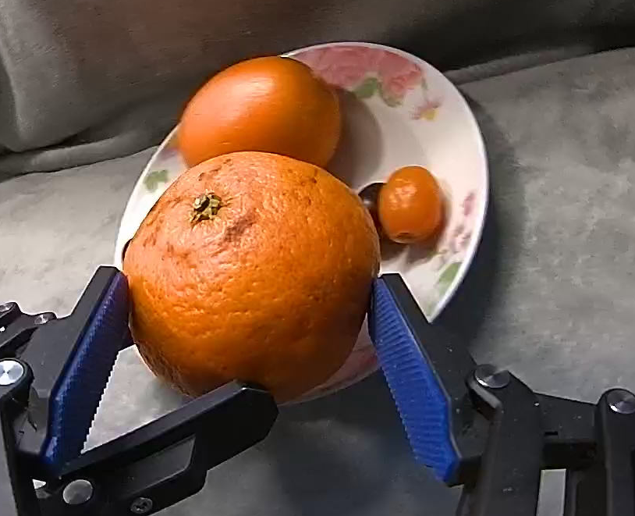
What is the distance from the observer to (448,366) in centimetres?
9.0

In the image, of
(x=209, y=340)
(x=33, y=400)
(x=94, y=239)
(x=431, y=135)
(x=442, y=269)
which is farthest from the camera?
(x=94, y=239)

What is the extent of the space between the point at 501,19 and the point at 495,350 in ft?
0.481

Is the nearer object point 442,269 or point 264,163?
point 264,163

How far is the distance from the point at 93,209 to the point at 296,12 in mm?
196

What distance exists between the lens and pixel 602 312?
15.5 cm

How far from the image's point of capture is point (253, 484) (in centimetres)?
18.2

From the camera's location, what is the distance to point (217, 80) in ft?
0.654

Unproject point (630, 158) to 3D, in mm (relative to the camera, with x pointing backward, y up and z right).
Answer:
(-168, 33, 133)

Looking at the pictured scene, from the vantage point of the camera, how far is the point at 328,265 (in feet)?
0.370

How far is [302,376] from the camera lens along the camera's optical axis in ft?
0.380

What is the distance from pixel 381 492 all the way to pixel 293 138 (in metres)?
0.143

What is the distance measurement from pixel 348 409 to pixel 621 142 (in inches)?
6.14

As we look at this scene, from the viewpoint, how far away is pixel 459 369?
0.294 feet

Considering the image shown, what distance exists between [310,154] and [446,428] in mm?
145

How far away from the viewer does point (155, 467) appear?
0.092m

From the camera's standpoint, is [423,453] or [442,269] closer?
[423,453]

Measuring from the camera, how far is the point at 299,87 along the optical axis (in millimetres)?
188

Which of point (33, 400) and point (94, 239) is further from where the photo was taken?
point (94, 239)

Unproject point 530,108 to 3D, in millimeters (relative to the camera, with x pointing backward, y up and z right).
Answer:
(-201, 64, 102)

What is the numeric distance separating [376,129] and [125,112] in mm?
180

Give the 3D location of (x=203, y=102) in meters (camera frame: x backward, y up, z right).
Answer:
(-0.199, 0.068, -0.050)

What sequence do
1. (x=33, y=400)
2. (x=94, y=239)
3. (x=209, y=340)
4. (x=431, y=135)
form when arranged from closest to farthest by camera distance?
(x=33, y=400) < (x=209, y=340) < (x=431, y=135) < (x=94, y=239)
